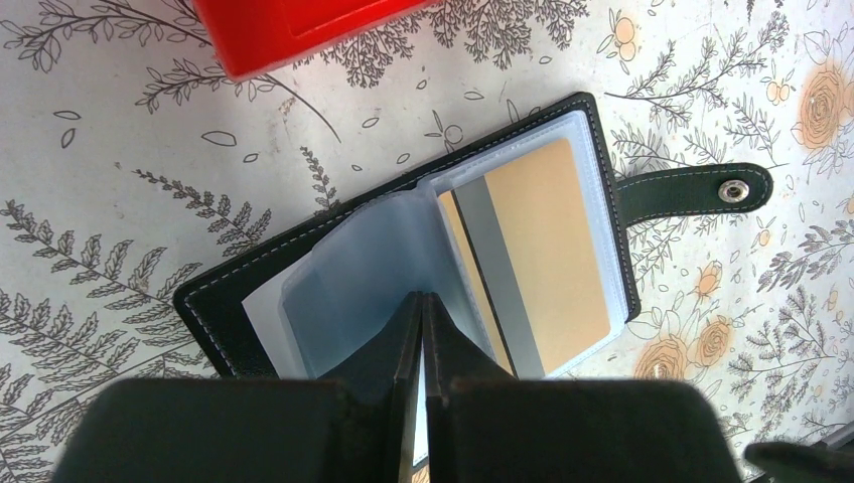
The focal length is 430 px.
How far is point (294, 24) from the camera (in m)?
0.089
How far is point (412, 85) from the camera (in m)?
0.138
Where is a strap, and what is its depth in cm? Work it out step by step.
Pixel: (674, 191)
Edge pixels: (692, 167), (697, 215)
Size in pixels = √((697 − 692)² + (215 − 167)²) = 48 px
True size ≈ 2.0 cm
Distance = focal length × true size ÷ size in pixels = 430 × 2.0 ÷ 48 = 17.9 cm
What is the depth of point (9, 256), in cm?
10.5
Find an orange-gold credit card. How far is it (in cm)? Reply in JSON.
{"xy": [517, 215], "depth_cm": 14.9}
